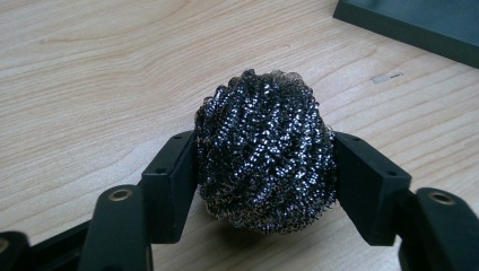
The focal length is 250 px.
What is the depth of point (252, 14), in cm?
16.8
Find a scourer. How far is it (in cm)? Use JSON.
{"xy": [264, 138], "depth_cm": 7.4}
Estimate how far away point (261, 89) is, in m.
0.080
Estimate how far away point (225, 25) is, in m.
0.163
